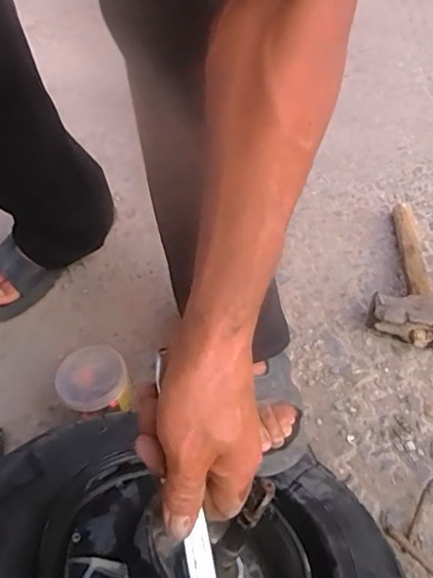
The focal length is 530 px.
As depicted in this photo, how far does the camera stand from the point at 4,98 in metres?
0.80

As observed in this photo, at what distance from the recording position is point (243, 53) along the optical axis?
308 millimetres

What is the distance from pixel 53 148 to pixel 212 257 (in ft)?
1.97

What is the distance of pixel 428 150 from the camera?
1.07 m

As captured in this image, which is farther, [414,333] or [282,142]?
[414,333]

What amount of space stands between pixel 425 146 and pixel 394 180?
0.15 metres

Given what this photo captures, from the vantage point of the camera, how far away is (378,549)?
47.1 cm

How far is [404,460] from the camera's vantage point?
63.6cm

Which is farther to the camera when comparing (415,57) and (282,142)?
(415,57)

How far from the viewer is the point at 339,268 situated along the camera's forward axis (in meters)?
0.85

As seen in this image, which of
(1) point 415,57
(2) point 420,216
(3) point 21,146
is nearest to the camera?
(3) point 21,146

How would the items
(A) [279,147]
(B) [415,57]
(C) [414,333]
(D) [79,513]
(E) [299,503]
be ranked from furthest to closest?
(B) [415,57], (C) [414,333], (E) [299,503], (D) [79,513], (A) [279,147]

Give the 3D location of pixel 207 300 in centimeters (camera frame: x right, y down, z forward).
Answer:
(-0.5, 0.6, 32.4)

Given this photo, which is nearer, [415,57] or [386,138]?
[386,138]

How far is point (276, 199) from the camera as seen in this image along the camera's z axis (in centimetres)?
31.6

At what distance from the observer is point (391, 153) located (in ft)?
3.54

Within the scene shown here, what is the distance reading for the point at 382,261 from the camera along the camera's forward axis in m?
0.86

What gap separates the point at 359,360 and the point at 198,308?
0.46 m

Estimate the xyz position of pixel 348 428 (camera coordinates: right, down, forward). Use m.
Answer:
(0.165, 0.173, 0.666)

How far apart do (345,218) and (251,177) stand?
0.67 meters

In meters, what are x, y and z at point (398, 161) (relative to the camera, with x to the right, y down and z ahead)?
(0.377, -0.264, 1.060)

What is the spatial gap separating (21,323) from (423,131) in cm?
91.9

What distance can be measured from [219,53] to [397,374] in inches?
21.02
